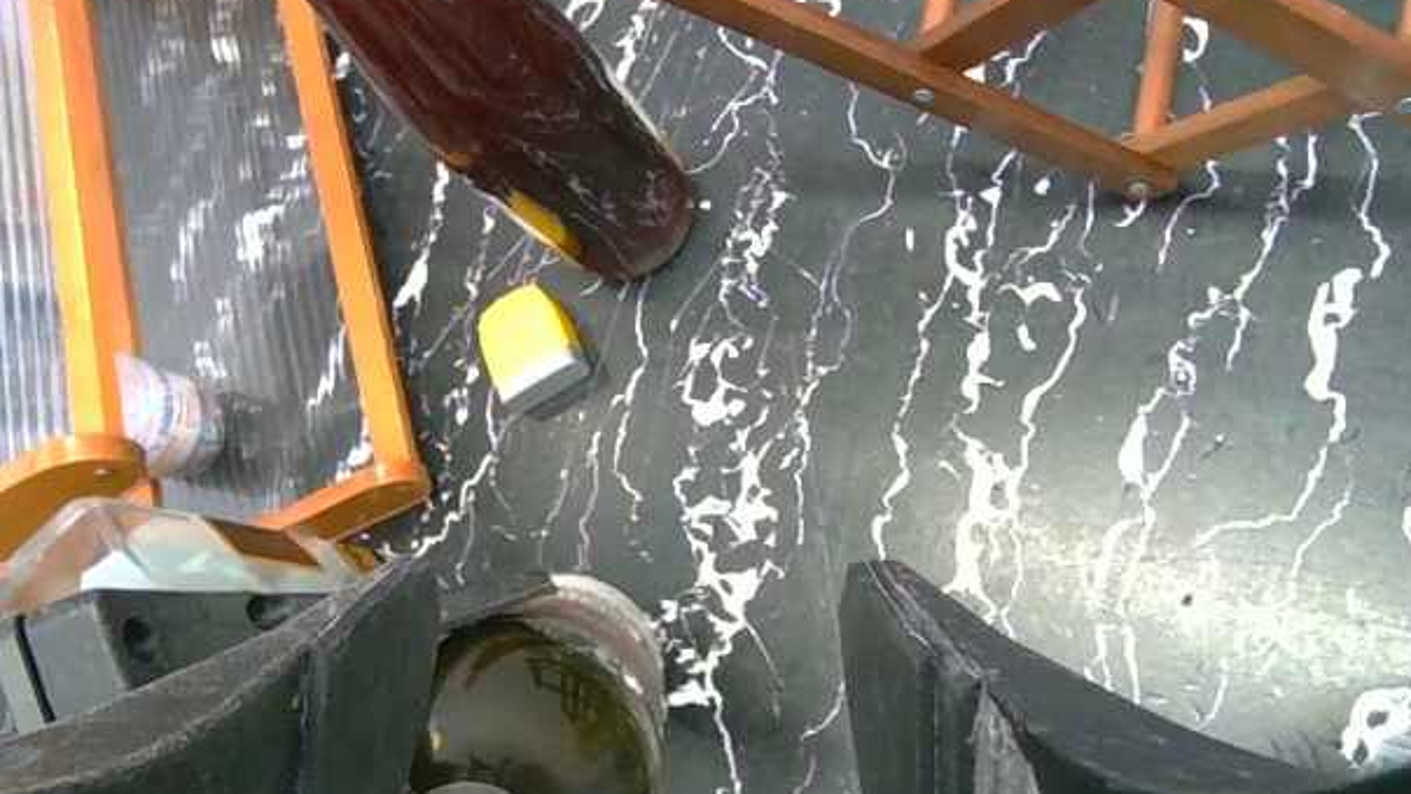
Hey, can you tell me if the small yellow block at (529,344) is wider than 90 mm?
no
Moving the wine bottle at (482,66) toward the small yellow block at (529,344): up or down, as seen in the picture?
down
